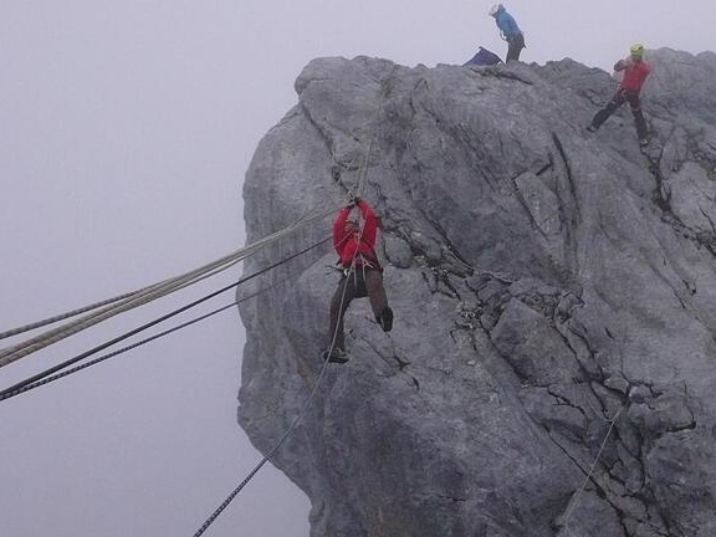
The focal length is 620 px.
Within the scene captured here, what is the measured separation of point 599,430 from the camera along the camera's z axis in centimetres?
1158

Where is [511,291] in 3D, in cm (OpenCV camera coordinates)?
(332, 50, 1313)

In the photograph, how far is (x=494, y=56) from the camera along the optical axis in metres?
19.0

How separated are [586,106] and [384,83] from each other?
5.70 metres

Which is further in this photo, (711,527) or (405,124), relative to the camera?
(405,124)

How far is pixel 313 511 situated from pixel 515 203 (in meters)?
11.6

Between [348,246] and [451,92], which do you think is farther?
[451,92]

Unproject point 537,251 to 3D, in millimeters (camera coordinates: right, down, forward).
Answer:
(3955, -370, 13341)

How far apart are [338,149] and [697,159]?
30.0ft

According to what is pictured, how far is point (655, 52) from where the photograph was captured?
19.1 m

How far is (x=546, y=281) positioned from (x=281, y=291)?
22.9 ft

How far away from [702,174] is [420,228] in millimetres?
7023

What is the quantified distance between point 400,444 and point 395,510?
1573 mm

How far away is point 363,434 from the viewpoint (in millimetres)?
13190

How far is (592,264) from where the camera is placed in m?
12.9

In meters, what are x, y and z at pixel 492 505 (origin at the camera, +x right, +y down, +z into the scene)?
(2.60, 4.57, 11.75)

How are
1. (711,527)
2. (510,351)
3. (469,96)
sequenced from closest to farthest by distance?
(711,527)
(510,351)
(469,96)

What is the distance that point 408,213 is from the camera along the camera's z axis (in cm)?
1480

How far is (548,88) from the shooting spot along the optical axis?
15.9 metres

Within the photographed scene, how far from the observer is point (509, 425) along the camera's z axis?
1200 centimetres

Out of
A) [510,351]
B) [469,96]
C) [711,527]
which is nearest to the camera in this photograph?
[711,527]

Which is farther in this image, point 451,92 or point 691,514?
point 451,92

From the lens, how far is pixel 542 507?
453 inches
